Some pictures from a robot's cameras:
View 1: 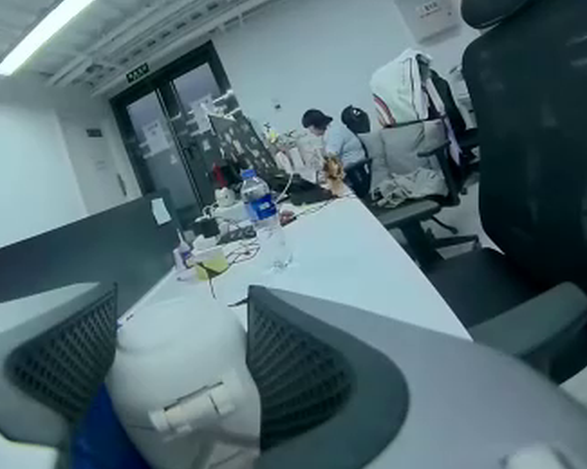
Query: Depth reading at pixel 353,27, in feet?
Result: About 8.8 feet
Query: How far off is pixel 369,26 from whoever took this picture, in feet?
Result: About 8.7 feet
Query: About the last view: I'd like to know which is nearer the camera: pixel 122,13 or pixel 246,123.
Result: Pixel 246,123
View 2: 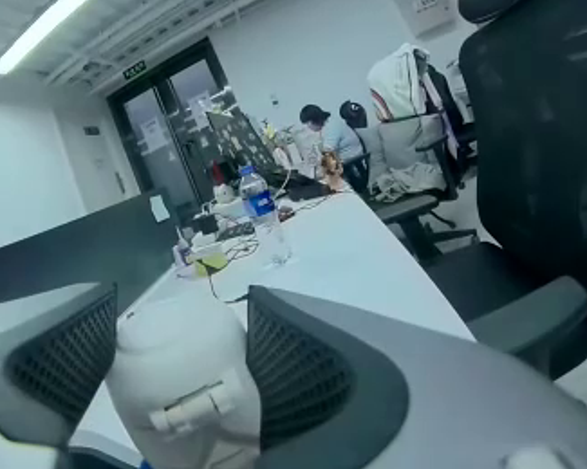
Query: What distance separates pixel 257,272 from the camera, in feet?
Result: About 2.0 feet
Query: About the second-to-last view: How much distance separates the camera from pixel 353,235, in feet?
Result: About 2.2 feet
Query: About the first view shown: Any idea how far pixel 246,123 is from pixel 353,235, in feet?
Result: About 1.8 feet
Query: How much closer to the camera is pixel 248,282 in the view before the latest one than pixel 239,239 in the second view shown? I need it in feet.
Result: 0.9 feet
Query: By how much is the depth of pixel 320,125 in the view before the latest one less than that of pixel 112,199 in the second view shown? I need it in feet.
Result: 2.2 feet
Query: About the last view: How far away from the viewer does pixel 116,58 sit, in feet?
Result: About 8.2 feet
